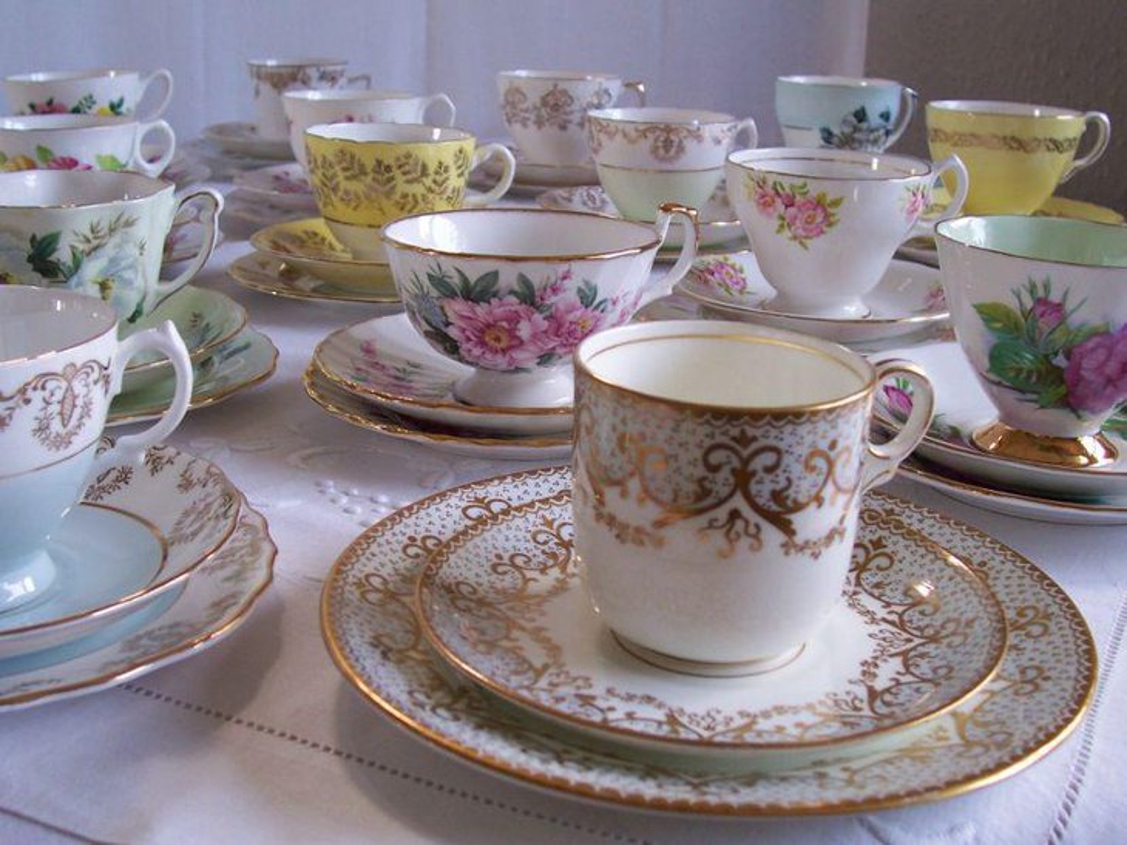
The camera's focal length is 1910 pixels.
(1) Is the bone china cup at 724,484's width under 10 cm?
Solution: yes
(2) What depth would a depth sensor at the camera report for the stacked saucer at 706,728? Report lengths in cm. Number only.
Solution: 44.8
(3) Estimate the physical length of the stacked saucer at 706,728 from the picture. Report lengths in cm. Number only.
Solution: 18.8
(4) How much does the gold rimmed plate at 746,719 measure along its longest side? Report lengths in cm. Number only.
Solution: 14.4
